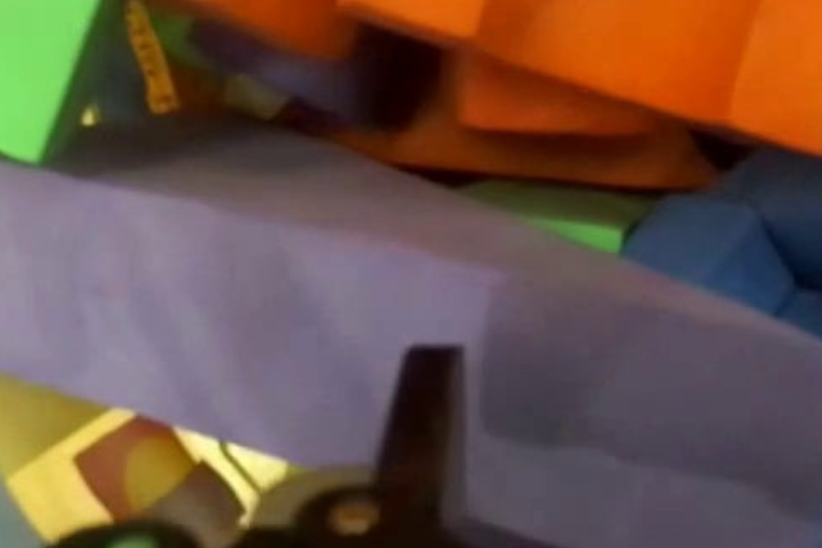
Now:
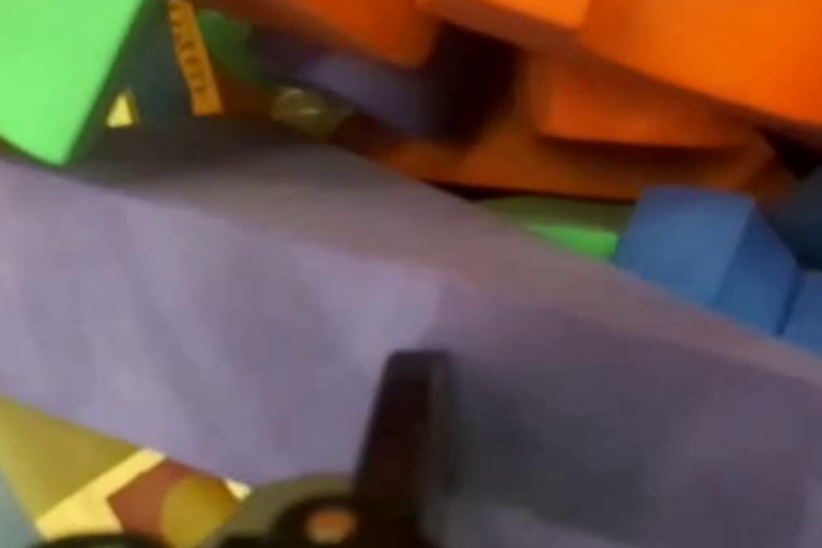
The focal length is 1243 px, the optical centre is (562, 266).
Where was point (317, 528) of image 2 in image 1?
on the gripper
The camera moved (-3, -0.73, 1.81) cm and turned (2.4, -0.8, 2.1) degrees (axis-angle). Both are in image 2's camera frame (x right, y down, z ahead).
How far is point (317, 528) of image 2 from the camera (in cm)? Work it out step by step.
Match in image 1: it moves with the camera, so can't triangulate
Depth ≈ 11.2 cm
